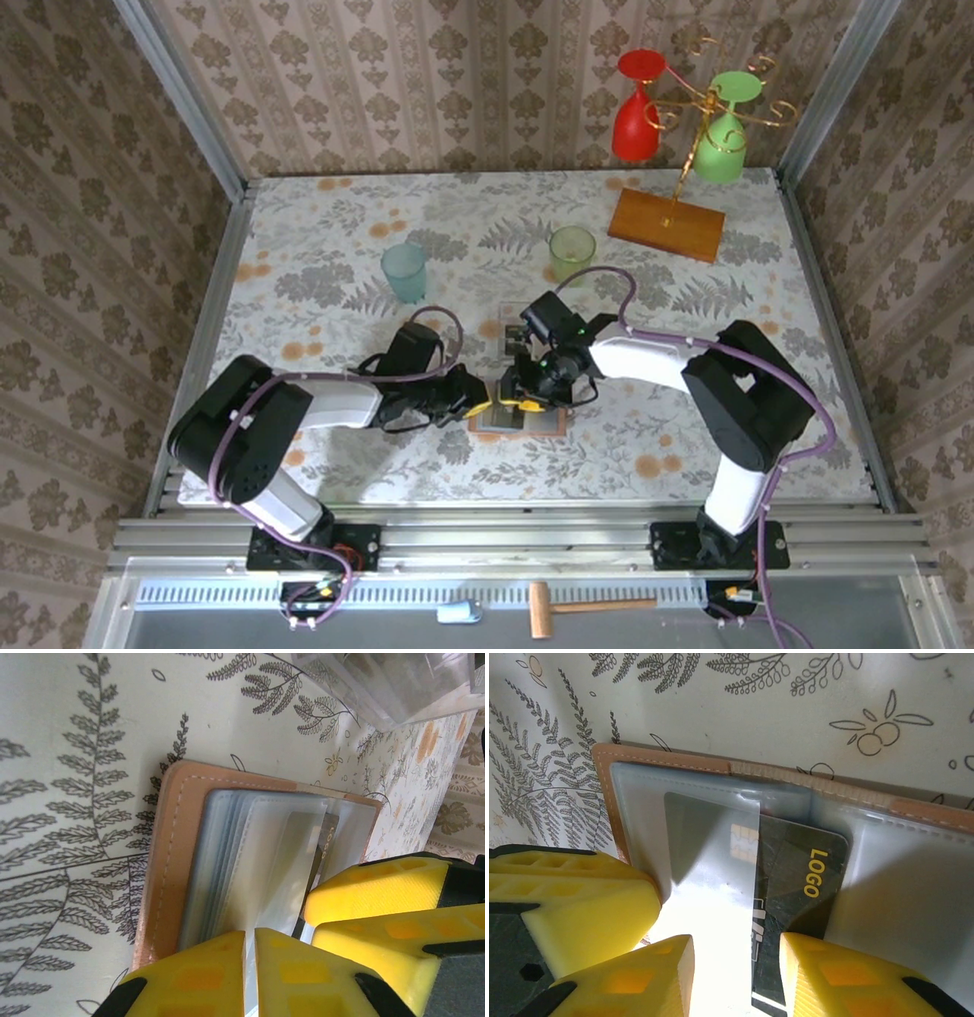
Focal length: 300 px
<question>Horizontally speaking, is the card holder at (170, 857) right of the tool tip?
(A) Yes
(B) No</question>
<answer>B</answer>
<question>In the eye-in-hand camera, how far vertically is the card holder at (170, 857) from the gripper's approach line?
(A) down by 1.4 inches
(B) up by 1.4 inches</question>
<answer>B</answer>
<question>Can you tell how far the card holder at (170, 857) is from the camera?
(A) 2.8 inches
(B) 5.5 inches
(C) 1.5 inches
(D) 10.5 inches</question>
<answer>A</answer>
